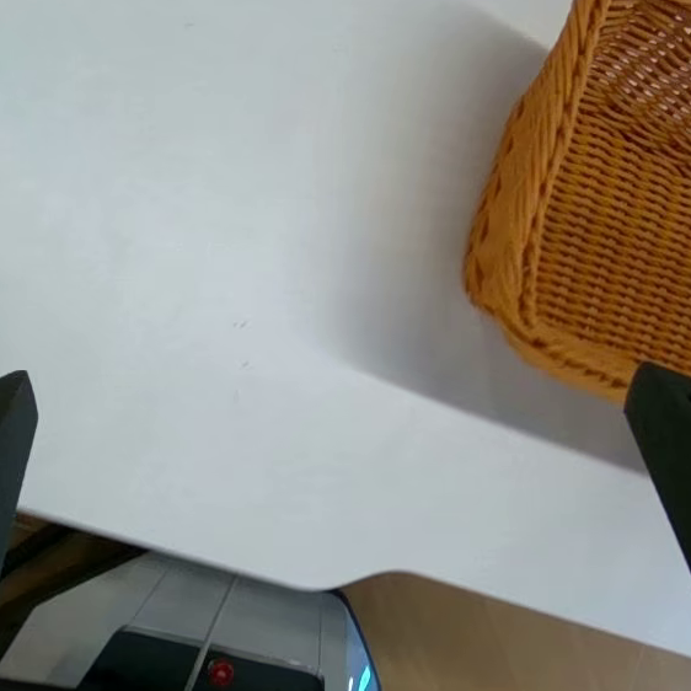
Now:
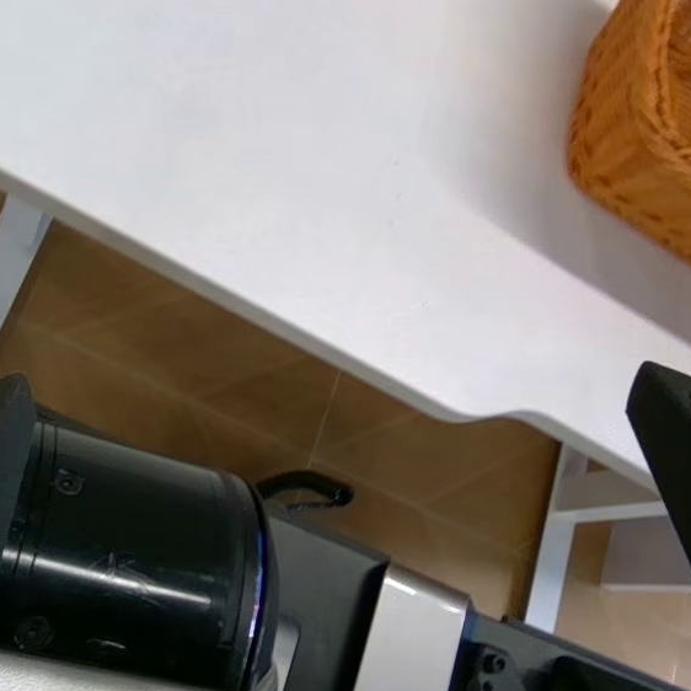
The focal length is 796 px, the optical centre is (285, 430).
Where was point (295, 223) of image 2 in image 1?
[118, 421]
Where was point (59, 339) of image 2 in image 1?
hidden
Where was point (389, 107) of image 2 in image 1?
[235, 254]
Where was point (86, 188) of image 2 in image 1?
out of view
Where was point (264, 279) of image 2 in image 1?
[83, 492]
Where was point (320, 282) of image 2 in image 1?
[148, 481]
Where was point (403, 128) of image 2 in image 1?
[254, 276]
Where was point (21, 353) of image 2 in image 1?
out of view
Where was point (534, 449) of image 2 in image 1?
hidden
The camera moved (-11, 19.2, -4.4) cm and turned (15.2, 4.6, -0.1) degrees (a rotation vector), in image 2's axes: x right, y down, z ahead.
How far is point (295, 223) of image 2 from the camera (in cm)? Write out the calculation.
Match in image 1: (118, 421)
Lens distortion: small
Corrected for the turn = (118, 421) rotated by (-15.2, -4.6, 0.1) degrees = (43, 638)
Disparity in y = 638 - 223 = 415 px
Pixels from centre = 638 - 430 = 208 px
Depth = (focal length * move down - pixels from centre * move ahead) / disparity = (796 * 19.2 - 208 * (-4.4)) / 415 = (15283.2 - (-915.2)) / 415 = 16198.4 / 415 = 39.0 cm
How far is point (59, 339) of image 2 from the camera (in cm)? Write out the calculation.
Match in image 1: hidden, so can't triangulate
Depth by eye ~ 100.1 cm
